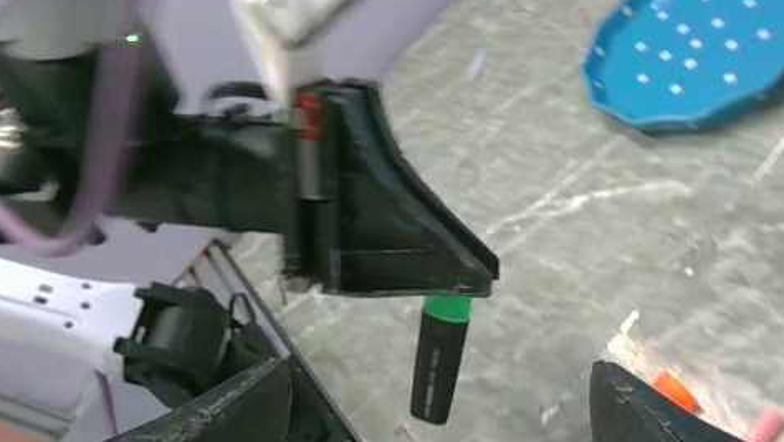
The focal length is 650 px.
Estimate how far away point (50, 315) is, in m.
0.475
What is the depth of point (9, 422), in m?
0.752
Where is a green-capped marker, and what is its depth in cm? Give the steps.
Location: (444, 315)
Edges: (415, 356), (460, 362)
Apparent size = sqrt((460 - 415)**2 + (362 - 356)**2) = 45 px
Actual size ~ 2.6 cm
Distance from the camera = focal length * actual size / apparent size = 650 * 2.6 / 45 = 37.6 cm
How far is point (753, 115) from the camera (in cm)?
47.8
